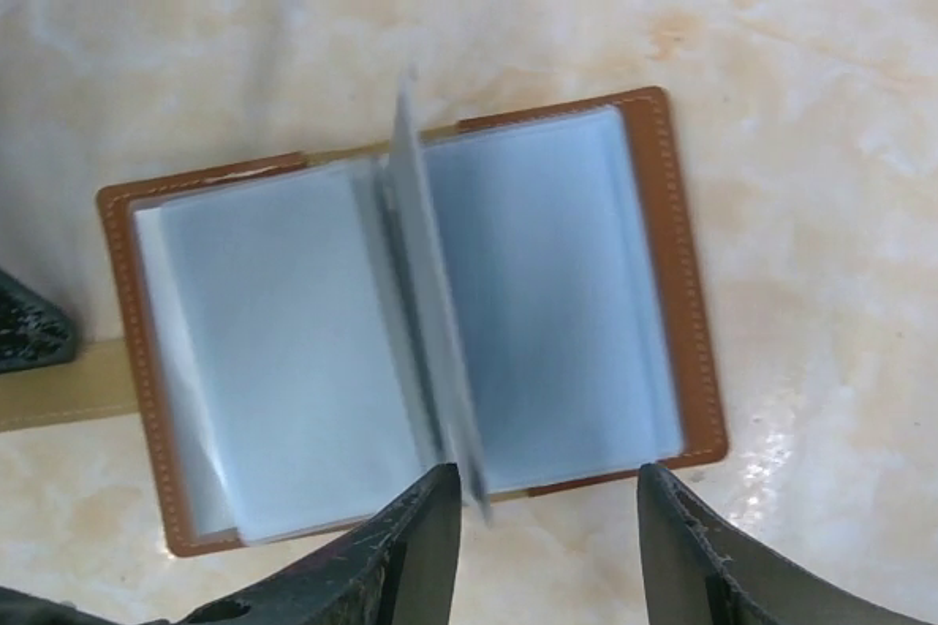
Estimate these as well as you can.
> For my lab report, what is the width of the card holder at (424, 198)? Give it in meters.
That'd be about 0.080 m.
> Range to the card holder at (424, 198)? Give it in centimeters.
Around 16.3 cm.
